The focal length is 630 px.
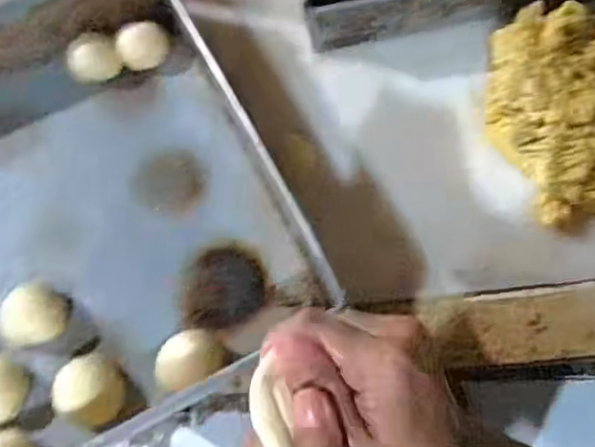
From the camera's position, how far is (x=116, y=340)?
1.839 ft

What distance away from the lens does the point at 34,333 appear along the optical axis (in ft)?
1.789

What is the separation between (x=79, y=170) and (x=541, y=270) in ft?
1.440

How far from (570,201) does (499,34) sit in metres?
0.182

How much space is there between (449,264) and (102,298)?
0.313 metres

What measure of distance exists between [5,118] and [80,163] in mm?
149

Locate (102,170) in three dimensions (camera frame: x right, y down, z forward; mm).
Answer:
(-185, -51, 608)

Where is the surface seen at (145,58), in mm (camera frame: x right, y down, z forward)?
(-154, -167, 642)

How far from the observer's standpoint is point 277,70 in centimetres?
63.6

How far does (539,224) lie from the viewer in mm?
555

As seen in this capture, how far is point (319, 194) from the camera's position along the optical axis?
1.888 ft

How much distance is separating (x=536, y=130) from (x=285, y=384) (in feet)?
1.237

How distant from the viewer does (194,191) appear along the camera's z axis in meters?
0.602

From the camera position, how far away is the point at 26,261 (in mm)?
584

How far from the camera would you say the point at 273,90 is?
2.057 feet

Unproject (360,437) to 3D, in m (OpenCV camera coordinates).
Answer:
(0.030, 0.100, 0.293)

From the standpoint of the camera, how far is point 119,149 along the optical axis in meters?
0.613
